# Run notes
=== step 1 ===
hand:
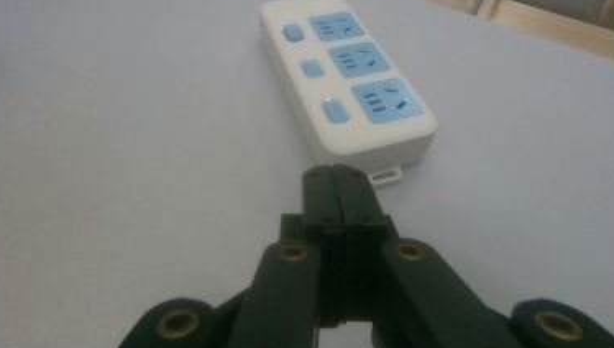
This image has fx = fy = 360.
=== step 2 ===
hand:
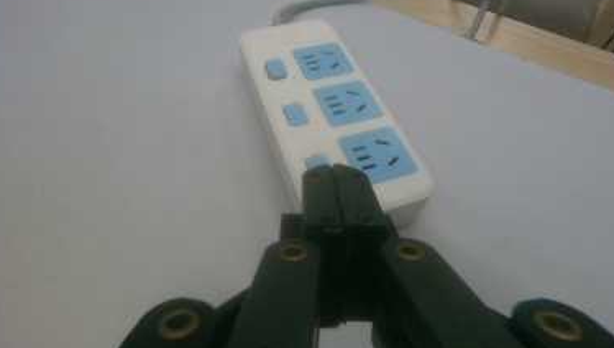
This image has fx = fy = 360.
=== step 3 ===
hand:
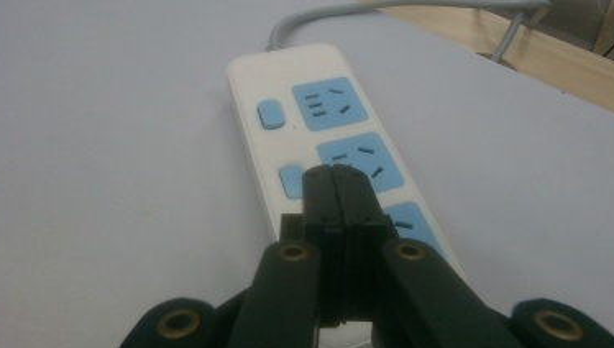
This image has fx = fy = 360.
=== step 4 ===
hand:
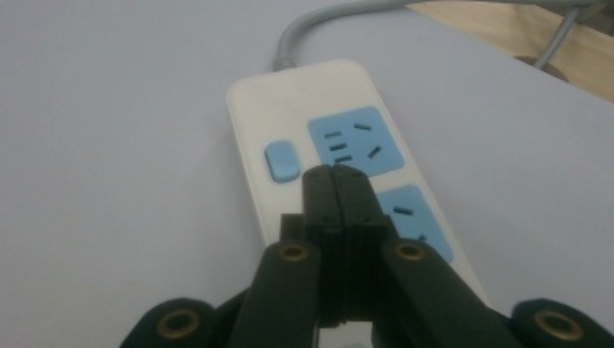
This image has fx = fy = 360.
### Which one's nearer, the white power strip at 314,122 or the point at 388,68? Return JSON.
{"estimate": "white power strip at 314,122"}

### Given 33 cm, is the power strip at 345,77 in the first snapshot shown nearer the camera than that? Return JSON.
{"estimate": true}

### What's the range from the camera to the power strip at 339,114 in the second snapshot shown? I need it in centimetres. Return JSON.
{"estimate_cm": 21.0}

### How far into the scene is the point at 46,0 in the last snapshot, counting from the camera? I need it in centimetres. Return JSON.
{"estimate_cm": 22.8}

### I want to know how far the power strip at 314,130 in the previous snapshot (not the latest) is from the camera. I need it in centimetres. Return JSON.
{"estimate_cm": 18.2}

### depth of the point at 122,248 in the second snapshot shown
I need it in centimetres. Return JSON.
{"estimate_cm": 18.6}

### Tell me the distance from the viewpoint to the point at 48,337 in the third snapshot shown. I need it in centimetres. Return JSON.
{"estimate_cm": 15.0}

